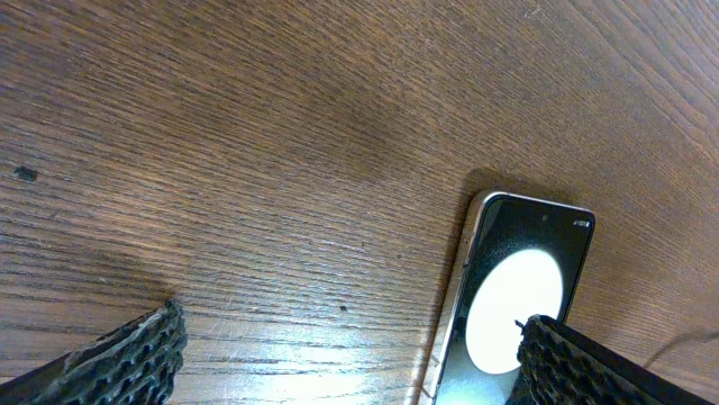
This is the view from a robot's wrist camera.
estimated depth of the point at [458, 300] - 14.0 centimetres.
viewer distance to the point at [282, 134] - 10.5 centimetres.
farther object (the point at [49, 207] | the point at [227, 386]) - The point at [227, 386].
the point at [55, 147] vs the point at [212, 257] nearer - The point at [55, 147].
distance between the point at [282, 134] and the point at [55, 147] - 5.3 centimetres.
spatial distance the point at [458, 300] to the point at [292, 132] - 8.8 centimetres.
